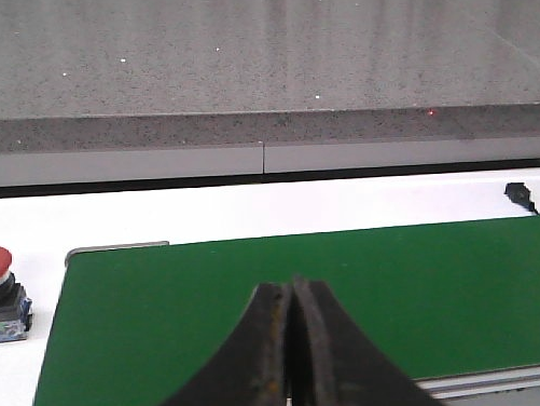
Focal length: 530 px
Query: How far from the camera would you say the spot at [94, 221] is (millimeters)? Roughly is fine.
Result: about 569 mm
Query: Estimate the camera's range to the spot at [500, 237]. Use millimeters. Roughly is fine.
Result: about 445 mm
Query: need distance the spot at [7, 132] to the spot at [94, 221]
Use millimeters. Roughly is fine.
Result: about 126 mm
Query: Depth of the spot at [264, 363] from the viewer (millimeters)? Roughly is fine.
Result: about 81 mm
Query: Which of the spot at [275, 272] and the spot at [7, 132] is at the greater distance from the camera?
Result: the spot at [7, 132]
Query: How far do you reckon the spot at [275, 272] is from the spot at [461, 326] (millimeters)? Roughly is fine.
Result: about 140 mm
